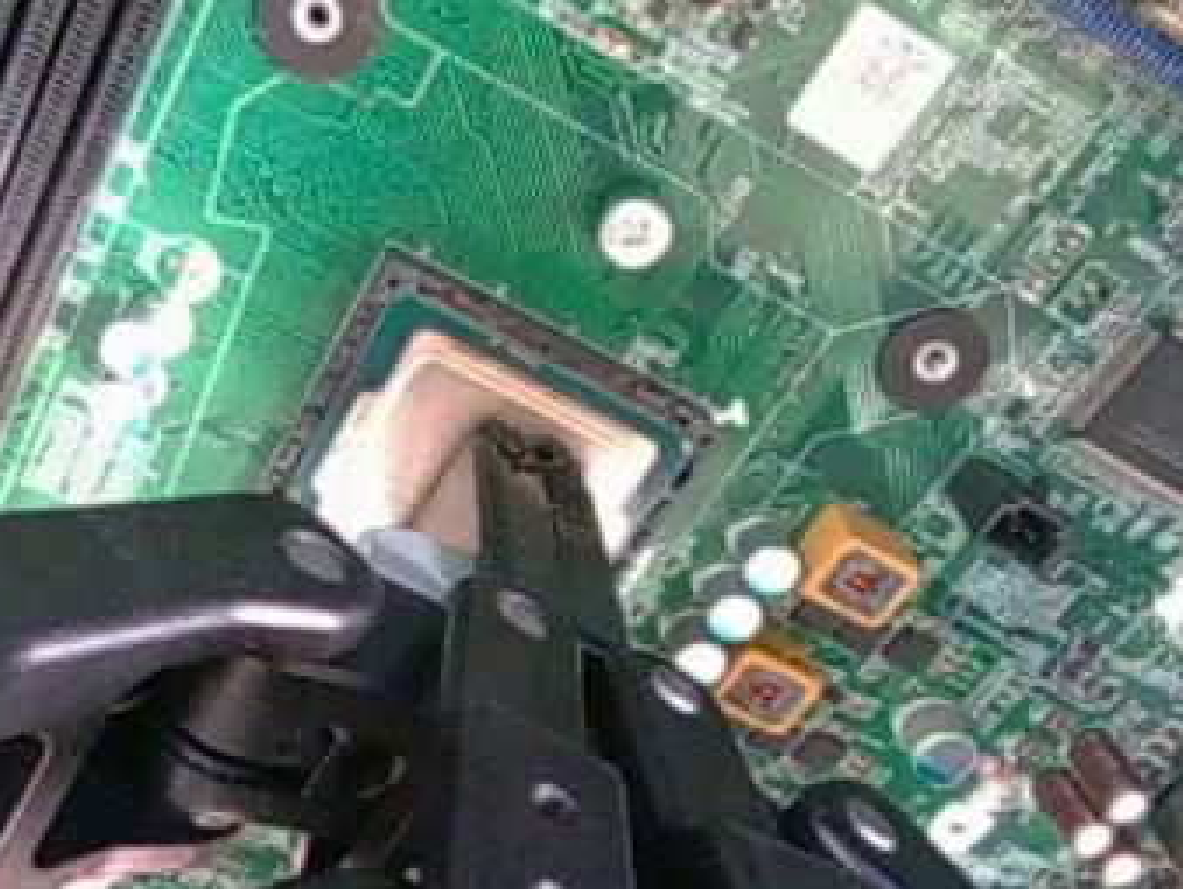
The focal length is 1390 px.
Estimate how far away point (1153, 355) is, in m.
0.148
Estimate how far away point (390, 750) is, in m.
0.108
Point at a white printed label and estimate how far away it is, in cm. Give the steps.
Pixel: (883, 71)
Endpoints: (827, 61), (914, 119)
Apparent size = √((914 - 827)² + (119 - 61)²) = 105 px
Actual size ≈ 1.1 cm
Depth = focal length · actual size / apparent size = 1390 · 1.1 / 105 = 14.6 cm
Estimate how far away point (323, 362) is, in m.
0.151
